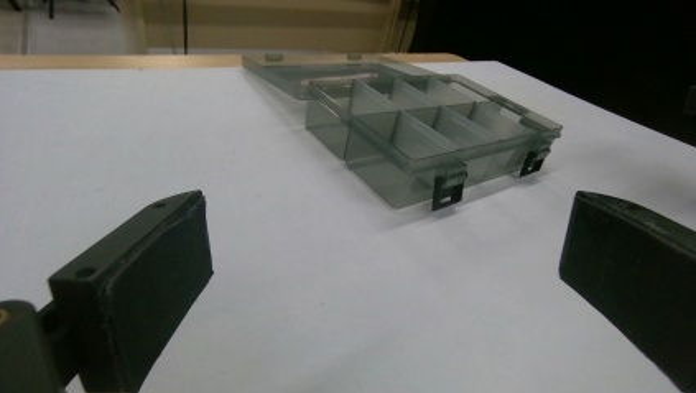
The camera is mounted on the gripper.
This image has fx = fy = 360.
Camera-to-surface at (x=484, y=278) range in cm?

21.0

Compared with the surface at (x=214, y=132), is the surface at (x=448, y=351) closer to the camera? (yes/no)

Yes

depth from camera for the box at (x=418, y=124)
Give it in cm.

26.9

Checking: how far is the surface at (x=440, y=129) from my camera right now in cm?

31.3

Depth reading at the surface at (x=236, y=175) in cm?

24.5

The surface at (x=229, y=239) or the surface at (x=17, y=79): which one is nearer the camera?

surface at (x=229, y=239)

